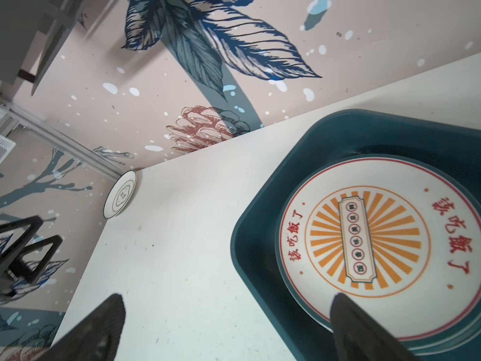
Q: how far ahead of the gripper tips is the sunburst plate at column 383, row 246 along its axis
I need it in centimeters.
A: 9.4 cm.
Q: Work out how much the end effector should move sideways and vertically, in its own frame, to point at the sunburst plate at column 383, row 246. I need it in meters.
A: Right: 0.154 m, down: 0.056 m.
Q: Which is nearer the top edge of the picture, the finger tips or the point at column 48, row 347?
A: The finger tips.
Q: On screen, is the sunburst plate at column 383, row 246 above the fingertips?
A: Yes.
